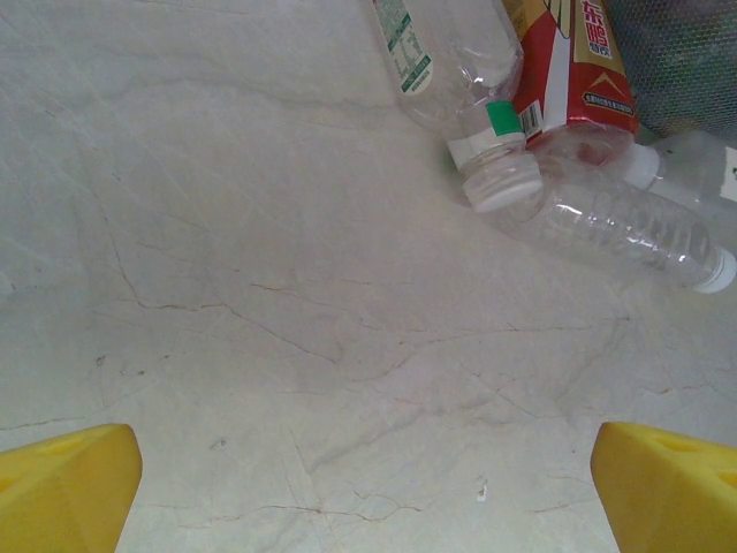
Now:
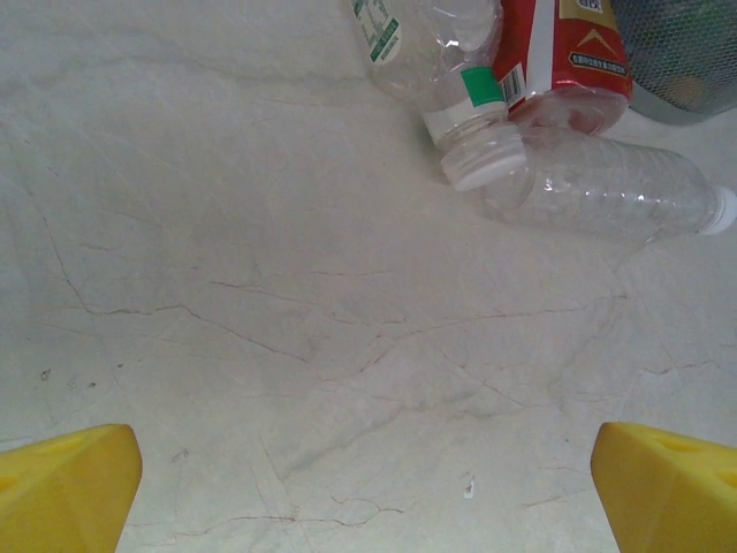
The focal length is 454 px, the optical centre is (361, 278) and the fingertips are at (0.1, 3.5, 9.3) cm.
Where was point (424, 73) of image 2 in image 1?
[451, 104]
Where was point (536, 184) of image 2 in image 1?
[549, 210]
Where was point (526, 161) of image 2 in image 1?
[542, 188]
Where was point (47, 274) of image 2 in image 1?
[106, 269]
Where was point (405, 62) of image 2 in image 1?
[434, 94]
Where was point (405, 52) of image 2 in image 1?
[435, 85]
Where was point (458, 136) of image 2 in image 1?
[481, 162]
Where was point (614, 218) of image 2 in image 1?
[619, 246]
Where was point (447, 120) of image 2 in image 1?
[470, 147]
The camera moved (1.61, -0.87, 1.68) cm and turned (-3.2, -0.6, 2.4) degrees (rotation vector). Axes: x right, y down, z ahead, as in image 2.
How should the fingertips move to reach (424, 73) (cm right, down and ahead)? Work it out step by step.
In image 1: (451, 104)
Lens distortion: small
Corrected for the turn = (451, 104) rotated by (3.2, 0.6, -2.4) degrees = (450, 70)
Parallax in x = 450 - 424 = 26 px
Pixels from centre = 450 - 361 = 89 px
Depth = (focal length × move right - pixels from centre × move ahead) / parallax = (454 × 1.61 - 89 × 1.68) / 26 = (730.94 - 149.52) / 26 = 581.42 / 26 = 22.4 cm
Right of the camera = (x - centre x) × depth / focal length = (424 - 361) × 22.4 / 454 = 3.1 cm
Down from the camera = (y - centre y) × depth / focal length = (73 - 278) × 22.4 / 454 = -10.1 cm
Offset = (right, down, depth) - fingertips = (3.1, -10.1, 22.4) - (0.1, 3.5, 9.3) = (3.0, -13.6, 13.1) cm
Would the fingertips close on that exact spot? no
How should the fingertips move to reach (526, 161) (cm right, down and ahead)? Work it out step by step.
In image 1: (542, 188)
Lens distortion: small
Corrected for the turn = (542, 188) rotated by (3.2, 0.6, -2.4) degrees = (545, 153)
Parallax in x = 545 - 526 = 19 px
Pixels from centre = 545 - 361 = 184 px
Depth = (focal length × move right - pixels from centre × move ahead) / parallax = (454 × 1.61 - 184 × 1.68) / 19 = (730.94 - 309.12) / 19 = 421.82 / 19 = 22.2 cm
Right of the camera = (x - centre x) × depth / focal length = (526 - 361) × 22.2 / 454 = 8.1 cm
Down from the camera = (y - centre y) × depth / focal length = (161 - 278) × 22.2 / 454 = -5.7 cm
Offset = (right, down, depth) - fingertips = (8.1, -5.7, 22.2) - (0.1, 3.5, 9.3) = (8.0, -9.2, 12.9) cm
Would the fingertips close on that exact spot? no
